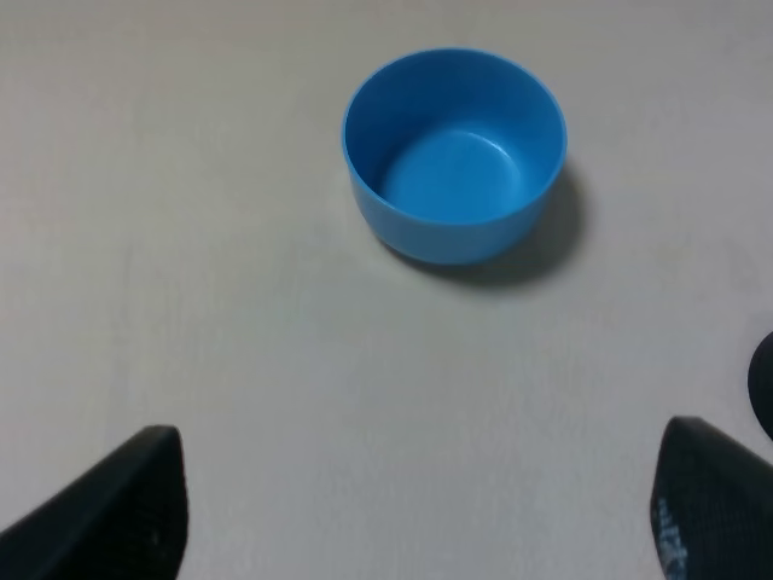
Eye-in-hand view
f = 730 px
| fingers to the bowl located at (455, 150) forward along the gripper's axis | 330 millimetres |
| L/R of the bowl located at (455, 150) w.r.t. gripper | right |
